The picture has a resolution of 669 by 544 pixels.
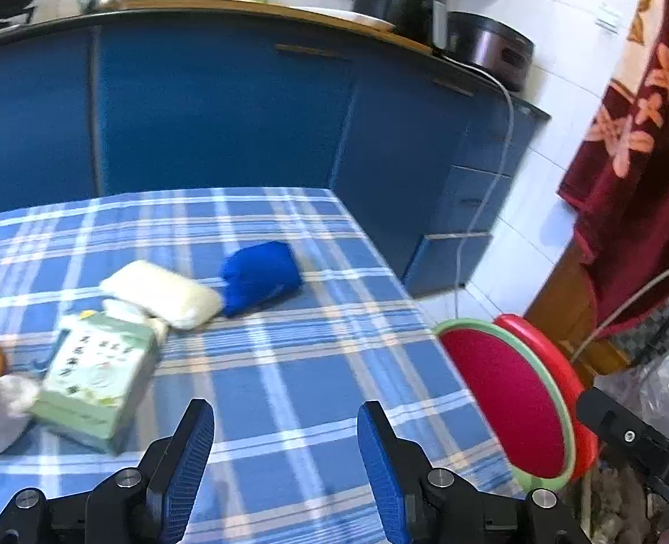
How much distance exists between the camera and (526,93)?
102.7 cm

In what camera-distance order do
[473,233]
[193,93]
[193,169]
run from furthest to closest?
[473,233] > [193,169] > [193,93]

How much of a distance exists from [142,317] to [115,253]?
0.111 m

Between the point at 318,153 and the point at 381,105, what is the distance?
178mm

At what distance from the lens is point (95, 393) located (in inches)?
6.33

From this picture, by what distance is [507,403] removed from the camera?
1.492 ft

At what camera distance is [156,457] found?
74 millimetres

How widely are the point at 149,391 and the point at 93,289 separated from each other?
118 millimetres

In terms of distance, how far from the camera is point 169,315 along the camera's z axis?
0.233 metres

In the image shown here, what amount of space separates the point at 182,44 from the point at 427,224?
31.91 inches

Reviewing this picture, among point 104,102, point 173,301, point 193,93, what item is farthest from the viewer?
point 193,93

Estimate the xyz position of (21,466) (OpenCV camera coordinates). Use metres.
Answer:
(-0.182, 0.110, 0.126)

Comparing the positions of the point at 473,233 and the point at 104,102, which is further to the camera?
the point at 473,233

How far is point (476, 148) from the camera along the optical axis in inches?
37.25

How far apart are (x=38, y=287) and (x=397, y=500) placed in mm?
323

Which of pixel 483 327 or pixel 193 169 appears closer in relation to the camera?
pixel 483 327

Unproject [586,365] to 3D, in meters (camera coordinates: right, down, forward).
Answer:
(0.806, 0.258, 0.900)

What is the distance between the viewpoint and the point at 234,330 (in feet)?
0.856

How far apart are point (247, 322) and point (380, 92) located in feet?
1.993

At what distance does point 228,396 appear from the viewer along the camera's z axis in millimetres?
215

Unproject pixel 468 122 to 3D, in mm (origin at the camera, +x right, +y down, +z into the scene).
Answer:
(364, -405, 862)

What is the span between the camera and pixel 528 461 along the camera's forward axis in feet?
1.277

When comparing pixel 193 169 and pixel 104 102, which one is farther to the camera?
pixel 193 169
